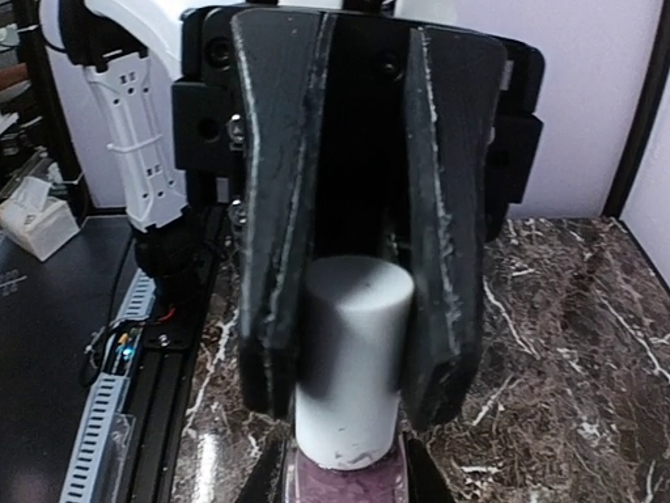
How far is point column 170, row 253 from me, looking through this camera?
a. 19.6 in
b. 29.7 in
a.
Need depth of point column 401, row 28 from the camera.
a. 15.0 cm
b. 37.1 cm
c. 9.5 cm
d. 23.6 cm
c.
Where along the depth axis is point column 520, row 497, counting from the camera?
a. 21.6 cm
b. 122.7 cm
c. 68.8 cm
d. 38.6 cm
d.
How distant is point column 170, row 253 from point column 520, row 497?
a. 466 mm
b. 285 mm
a.
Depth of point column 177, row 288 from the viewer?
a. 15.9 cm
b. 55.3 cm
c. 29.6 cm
b.
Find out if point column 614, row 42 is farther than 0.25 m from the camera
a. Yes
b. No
a.
